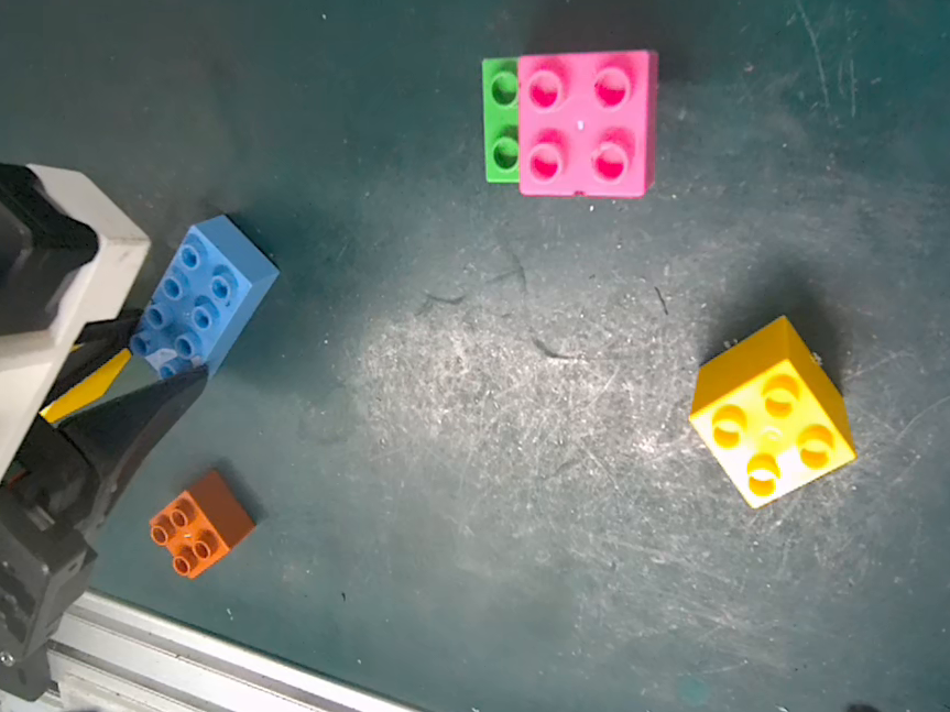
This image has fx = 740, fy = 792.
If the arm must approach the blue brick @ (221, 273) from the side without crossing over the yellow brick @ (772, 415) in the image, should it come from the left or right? left
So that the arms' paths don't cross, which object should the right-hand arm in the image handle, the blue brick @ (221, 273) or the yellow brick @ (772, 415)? the yellow brick
